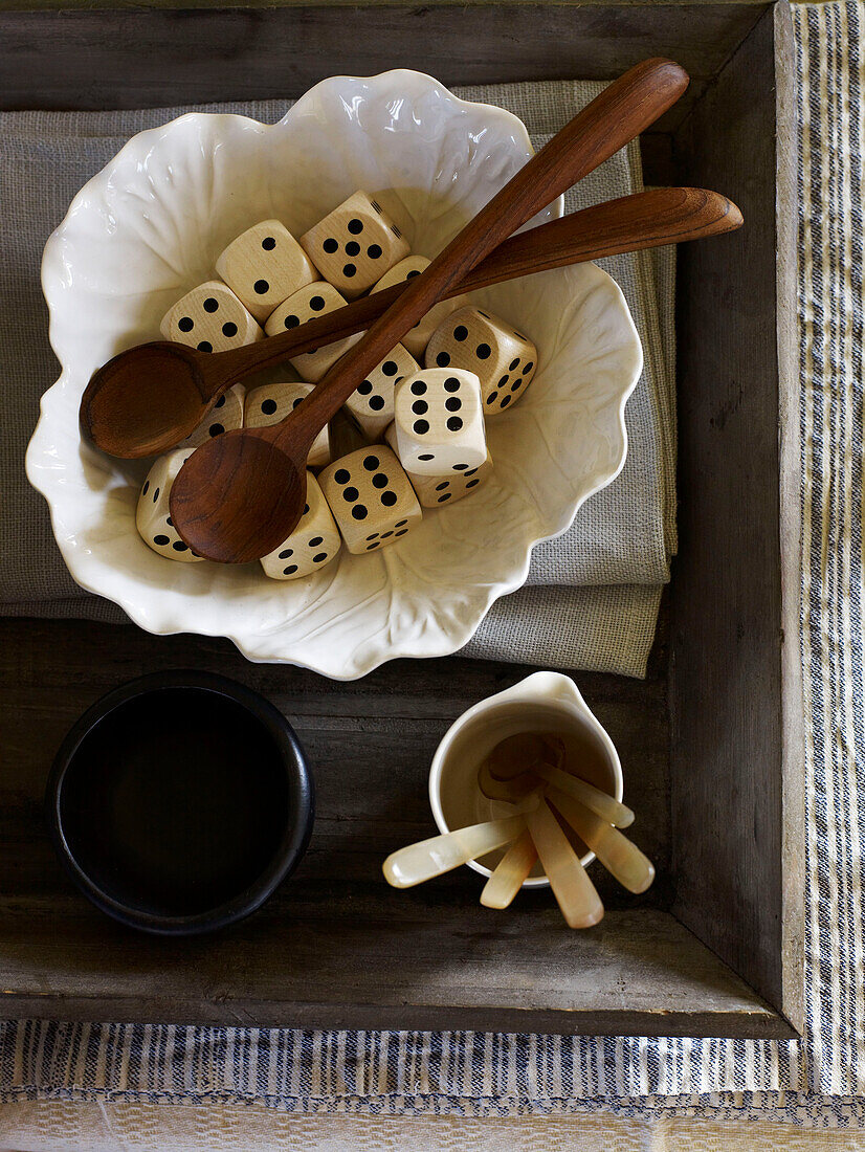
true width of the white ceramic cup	3.2 inches
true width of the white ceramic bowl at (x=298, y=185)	9.7 inches
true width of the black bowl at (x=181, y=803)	4.5 inches
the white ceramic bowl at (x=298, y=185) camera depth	23.4 inches
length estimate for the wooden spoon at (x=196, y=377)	11.0 inches
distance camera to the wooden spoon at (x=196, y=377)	22.4 inches
